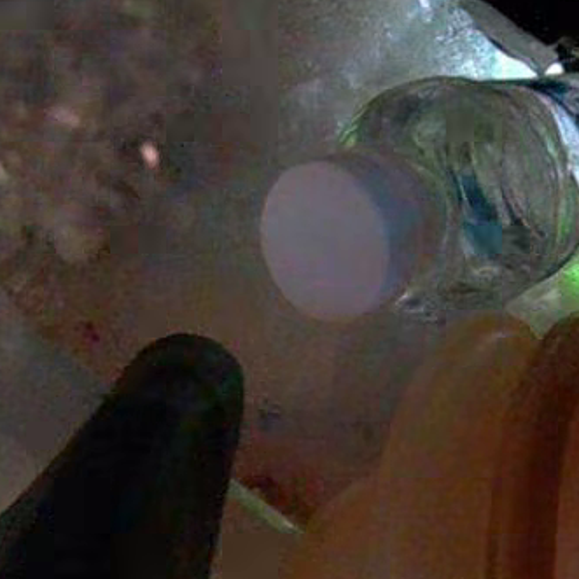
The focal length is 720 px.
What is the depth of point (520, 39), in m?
0.206
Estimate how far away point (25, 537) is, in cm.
6.1
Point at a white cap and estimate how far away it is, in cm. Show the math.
Position in the image: (345, 233)
Edges: (332, 318), (354, 150)
Size in pixels = √((354 − 332)² + (318 − 150)²) = 169 px
True size ≈ 3.1 cm
Distance from the camera = focal length × true size ÷ size in pixels = 720 × 3.1 ÷ 169 = 13.2 cm
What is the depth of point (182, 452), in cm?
7.5
